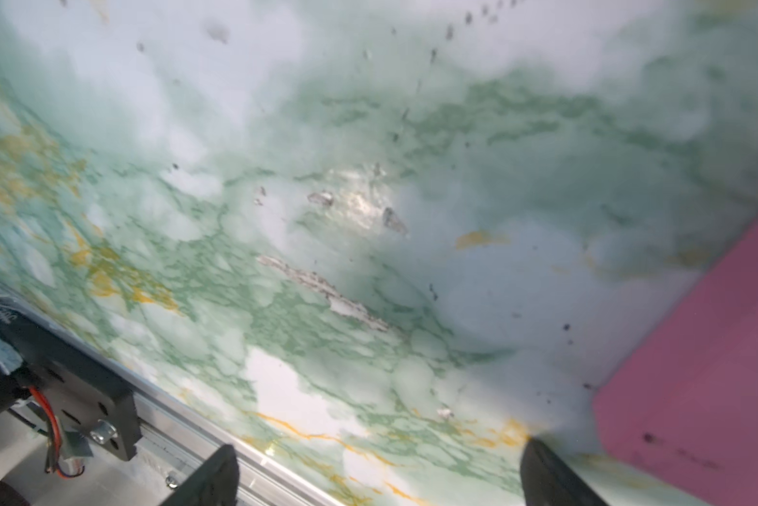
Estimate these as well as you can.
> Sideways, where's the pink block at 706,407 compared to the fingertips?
6.1 cm to the right
